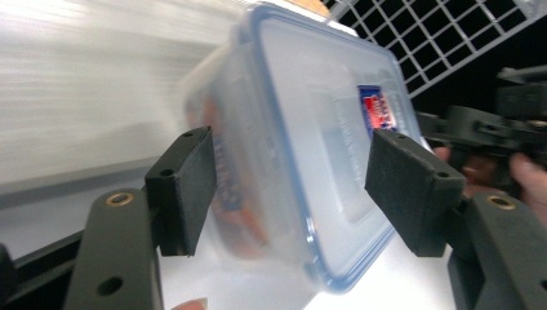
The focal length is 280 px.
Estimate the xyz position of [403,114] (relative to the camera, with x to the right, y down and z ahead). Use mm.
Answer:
(102, -32, 221)

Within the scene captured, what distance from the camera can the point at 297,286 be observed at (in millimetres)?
176

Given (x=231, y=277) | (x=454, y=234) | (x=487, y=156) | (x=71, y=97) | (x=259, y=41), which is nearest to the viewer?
(x=454, y=234)

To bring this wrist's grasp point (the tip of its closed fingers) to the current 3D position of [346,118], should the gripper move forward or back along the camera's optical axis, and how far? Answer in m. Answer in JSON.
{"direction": "forward", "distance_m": 0.052}

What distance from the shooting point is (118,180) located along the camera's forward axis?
0.135 metres

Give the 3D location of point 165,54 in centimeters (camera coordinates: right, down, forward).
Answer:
(-7.1, -6.6, 18.4)

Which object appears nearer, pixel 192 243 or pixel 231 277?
pixel 192 243

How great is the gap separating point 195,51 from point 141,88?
6.7 centimetres

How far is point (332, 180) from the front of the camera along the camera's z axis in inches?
5.25

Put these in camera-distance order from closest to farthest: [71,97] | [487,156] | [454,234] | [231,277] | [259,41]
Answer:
[454,234] → [259,41] → [71,97] → [231,277] → [487,156]

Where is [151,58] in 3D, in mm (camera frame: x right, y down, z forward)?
(-76, -60, 173)

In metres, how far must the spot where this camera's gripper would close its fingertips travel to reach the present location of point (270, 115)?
0.013

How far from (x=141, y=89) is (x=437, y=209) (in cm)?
15.2

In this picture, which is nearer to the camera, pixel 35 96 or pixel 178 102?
pixel 35 96

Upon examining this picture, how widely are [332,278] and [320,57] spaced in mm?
113

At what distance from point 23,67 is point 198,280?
4.86 inches

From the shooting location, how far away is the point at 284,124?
10.1 centimetres

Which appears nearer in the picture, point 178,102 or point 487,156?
point 178,102

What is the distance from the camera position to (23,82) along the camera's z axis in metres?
0.118

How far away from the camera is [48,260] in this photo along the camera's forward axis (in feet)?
0.202

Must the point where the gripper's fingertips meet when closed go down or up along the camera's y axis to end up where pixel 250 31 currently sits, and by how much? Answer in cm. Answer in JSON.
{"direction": "up", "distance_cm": 4.1}

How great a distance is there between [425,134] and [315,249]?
213 millimetres

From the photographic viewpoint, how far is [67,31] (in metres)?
0.144

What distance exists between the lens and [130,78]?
0.509 feet

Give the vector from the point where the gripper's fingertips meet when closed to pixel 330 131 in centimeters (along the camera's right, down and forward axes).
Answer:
(2.3, -0.7, 3.0)

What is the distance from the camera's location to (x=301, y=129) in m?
0.114
